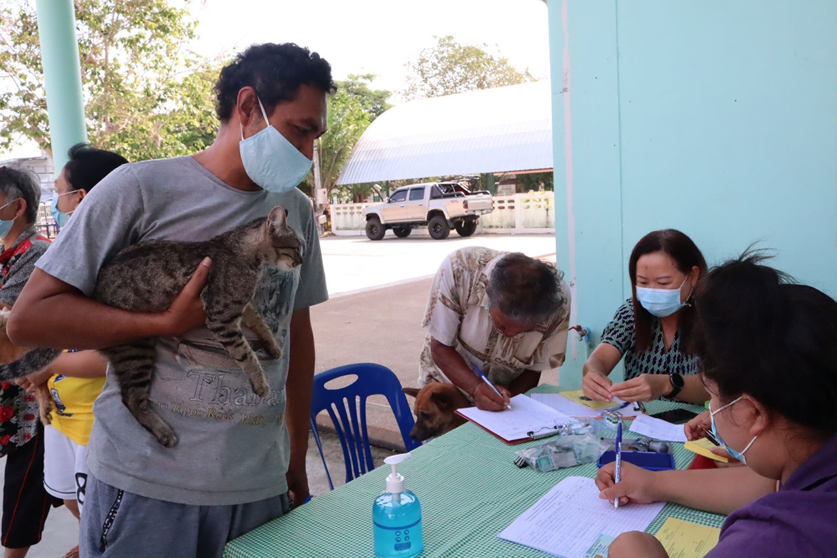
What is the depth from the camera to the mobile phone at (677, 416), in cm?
247.9
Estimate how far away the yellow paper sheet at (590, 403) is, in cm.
264.6
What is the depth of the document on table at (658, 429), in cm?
232.2
